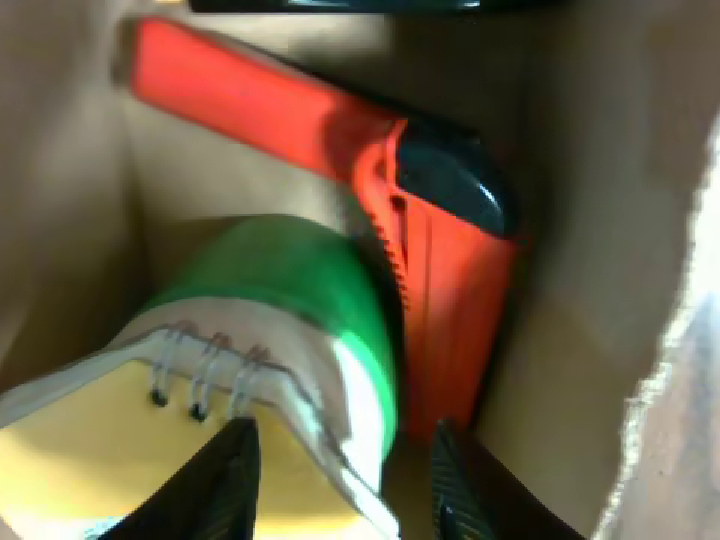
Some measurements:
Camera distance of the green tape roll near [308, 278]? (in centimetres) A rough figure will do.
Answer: Around 14 centimeters.
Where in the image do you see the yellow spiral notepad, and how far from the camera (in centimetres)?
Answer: [98, 452], 10 centimeters
